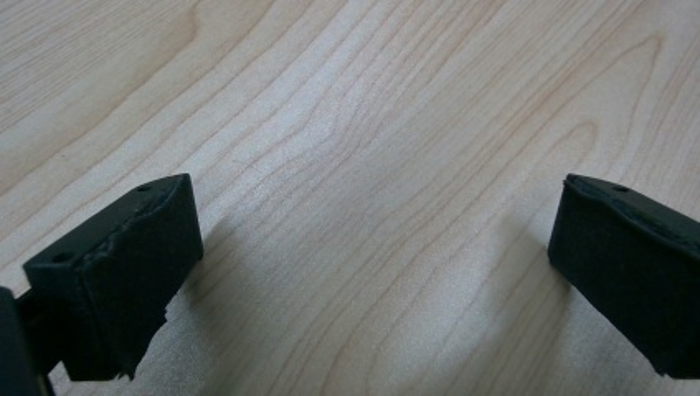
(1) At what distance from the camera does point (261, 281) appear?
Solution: 9.5cm
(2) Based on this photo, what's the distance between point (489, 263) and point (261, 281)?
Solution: 6.1cm
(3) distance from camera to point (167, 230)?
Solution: 7.3cm
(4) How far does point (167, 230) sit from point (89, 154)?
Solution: 5.8cm
